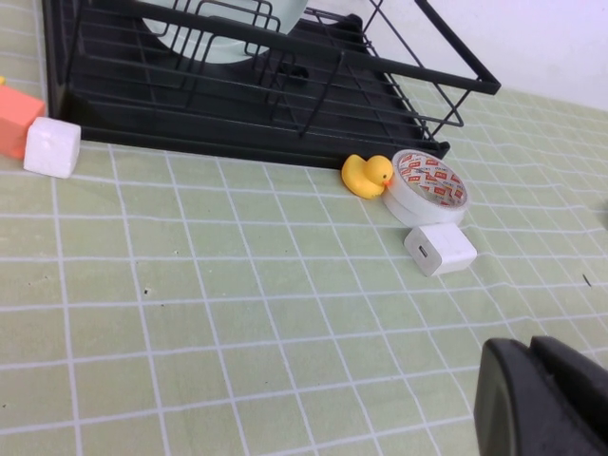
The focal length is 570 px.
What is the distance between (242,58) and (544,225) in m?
0.417

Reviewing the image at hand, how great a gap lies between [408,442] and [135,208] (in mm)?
273

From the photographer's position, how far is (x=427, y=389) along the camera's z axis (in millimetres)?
453

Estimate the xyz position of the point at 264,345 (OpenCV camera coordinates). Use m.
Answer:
(-0.027, 0.080, 0.420)

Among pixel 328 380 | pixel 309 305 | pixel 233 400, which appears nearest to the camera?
pixel 233 400

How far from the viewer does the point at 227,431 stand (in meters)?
0.363

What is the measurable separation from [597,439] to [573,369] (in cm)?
2.0

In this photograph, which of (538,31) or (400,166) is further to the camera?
(538,31)

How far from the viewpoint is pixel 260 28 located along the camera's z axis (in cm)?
47.0

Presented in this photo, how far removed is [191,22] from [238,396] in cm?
27.9

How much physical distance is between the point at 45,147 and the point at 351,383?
0.288m

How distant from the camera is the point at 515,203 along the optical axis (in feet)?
2.376

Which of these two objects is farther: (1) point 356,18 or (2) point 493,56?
(2) point 493,56

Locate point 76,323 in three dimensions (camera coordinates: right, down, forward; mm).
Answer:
(-145, 56, 373)

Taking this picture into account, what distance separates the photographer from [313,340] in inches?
17.38

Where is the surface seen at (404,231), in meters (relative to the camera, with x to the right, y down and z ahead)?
(0.106, -0.005, 0.587)

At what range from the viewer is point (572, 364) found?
0.321 ft

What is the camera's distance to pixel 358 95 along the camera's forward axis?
71.0 cm

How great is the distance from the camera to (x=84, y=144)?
1.600ft

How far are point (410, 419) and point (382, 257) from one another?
164mm

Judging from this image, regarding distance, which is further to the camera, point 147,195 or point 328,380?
point 147,195

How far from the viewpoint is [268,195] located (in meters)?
0.540

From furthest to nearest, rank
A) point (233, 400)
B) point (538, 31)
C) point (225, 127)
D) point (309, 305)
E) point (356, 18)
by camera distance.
point (538, 31) > point (356, 18) > point (225, 127) > point (309, 305) > point (233, 400)
